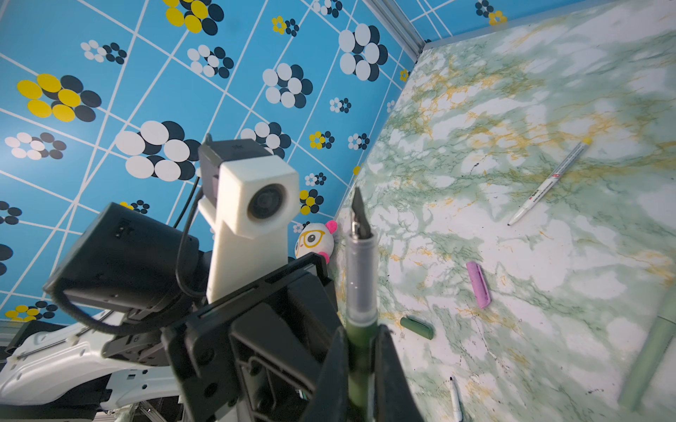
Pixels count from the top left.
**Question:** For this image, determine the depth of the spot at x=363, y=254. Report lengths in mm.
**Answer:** 72 millimeters.

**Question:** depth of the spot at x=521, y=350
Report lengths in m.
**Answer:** 0.269 meters.

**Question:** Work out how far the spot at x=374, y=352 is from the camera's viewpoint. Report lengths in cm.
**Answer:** 8.2 centimeters.

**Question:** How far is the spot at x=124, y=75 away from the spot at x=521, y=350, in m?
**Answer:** 0.760 meters.

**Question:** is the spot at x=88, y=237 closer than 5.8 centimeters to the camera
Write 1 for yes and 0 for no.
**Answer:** 0

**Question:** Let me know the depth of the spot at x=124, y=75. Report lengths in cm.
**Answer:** 44.5 centimeters.

